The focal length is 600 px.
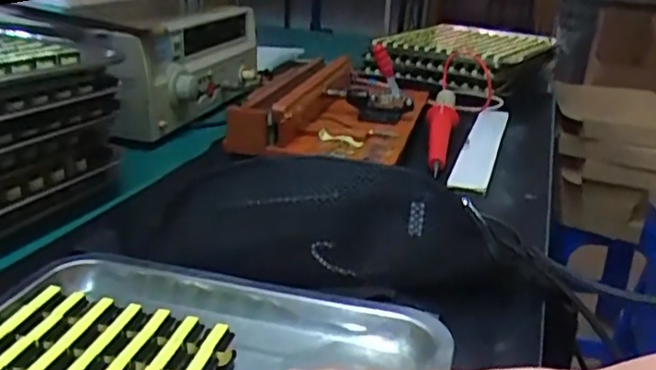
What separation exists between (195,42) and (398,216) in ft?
1.669

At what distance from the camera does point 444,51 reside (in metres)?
0.938

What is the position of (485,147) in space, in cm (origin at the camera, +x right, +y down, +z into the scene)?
(19.6, -4.6, 75.1)

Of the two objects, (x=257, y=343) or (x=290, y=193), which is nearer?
(x=257, y=343)

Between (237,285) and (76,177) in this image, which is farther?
(76,177)

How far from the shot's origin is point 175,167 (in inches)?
26.52

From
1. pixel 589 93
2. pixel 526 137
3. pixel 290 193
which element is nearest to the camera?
pixel 290 193

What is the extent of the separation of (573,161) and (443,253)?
81.4 cm

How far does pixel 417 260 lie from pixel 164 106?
0.418 meters

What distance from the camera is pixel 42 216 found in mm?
543

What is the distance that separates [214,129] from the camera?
80.8 centimetres

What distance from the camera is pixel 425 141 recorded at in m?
0.742

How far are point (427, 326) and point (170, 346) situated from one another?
163 mm

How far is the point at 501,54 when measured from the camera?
0.931 meters

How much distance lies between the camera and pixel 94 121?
0.548 meters

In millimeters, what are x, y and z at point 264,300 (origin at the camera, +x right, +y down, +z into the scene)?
(-45, 81, 423)

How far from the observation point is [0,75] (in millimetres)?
474

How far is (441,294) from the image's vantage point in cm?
44.5

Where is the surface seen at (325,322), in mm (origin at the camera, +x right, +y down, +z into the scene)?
(-2, 94, 411)

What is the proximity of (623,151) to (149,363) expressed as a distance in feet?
3.599

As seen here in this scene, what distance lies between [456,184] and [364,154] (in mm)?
104

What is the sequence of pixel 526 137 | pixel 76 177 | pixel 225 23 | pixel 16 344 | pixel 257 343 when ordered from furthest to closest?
pixel 526 137
pixel 225 23
pixel 76 177
pixel 257 343
pixel 16 344

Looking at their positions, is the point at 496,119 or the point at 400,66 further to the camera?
the point at 400,66
